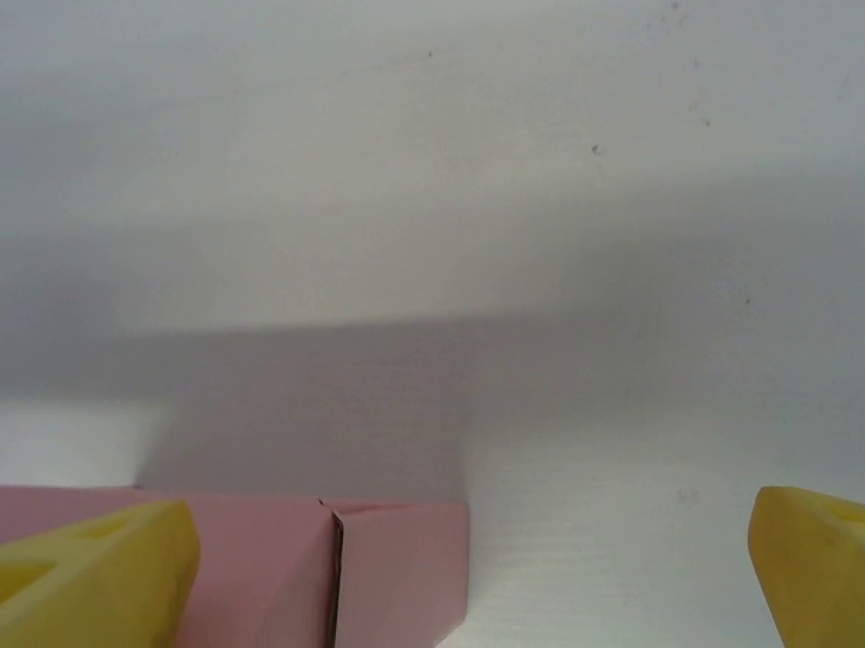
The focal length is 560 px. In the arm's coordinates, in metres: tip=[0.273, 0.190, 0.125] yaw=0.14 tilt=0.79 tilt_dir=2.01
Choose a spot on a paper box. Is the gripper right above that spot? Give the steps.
Paper box: pixel (300, 572)
Going straight down, the gripper lands at: (556, 491)
Error right in the image ≈ -0.035 m
Error up in the image ≈ -0.011 m
Image right, in the arm's axes = (cos(yaw), sin(yaw)) = (cos(0.14), sin(0.14)) = (0.990, 0.140)
Image up, in the arm's axes = (-sin(yaw), cos(yaw)) = (-0.140, 0.990)
Move = error right × image right + error up × image up = -0.035 × (0.990, 0.140) + (-0.011) × (-0.140, 0.990) = (-0.033, -0.016) m
Target = tip + move = (0.273, 0.190) + (-0.033, -0.016) = (0.240, 0.174) m
Distance to move = √((-0.033)² + (-0.016)²) = 0.037 m
Lined up (within 0.02 m)? 0.037 ≥ 0.02, so no
